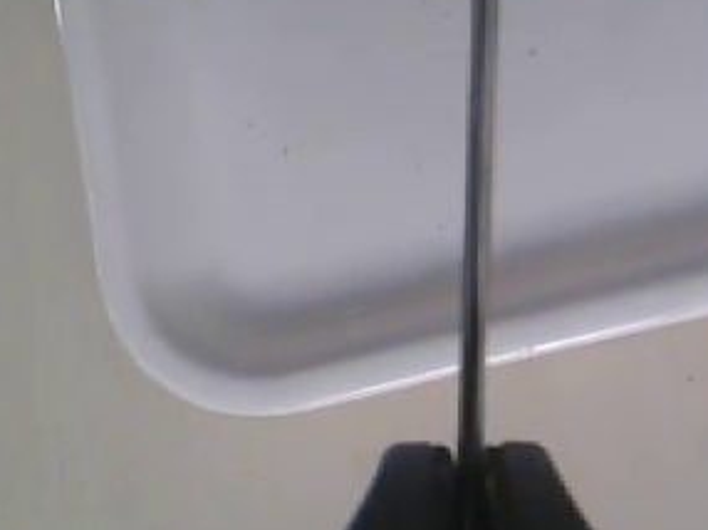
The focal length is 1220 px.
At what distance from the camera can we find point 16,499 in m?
0.235

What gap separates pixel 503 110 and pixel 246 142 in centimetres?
5.0

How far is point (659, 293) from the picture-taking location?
20.5cm

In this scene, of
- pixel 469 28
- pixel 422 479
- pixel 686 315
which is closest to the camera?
pixel 422 479

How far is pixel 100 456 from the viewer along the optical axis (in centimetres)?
23.2

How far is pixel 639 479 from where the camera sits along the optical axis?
0.204 metres

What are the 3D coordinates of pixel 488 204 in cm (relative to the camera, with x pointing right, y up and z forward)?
(2.4, 1.1, 21.9)

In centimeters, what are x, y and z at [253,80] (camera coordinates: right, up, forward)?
(-1.9, 3.6, 23.5)

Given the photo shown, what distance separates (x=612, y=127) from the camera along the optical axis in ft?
0.704

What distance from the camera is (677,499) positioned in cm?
20.2

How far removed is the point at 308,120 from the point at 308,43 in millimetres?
15

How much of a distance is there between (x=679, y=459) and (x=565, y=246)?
41 millimetres

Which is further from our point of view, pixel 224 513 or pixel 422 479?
pixel 224 513

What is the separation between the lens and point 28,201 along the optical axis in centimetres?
24.4

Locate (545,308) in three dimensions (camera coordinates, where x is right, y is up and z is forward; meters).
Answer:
(0.033, -0.008, 0.210)

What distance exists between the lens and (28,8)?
252 mm

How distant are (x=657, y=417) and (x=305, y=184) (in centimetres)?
7.7

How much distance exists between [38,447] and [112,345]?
0.023 metres

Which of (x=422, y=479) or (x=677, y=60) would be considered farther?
(x=677, y=60)

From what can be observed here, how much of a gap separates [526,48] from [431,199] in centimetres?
3.3

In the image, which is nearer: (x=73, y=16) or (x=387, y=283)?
(x=387, y=283)

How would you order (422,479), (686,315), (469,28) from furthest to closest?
(469,28) > (686,315) > (422,479)

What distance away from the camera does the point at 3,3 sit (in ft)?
0.831
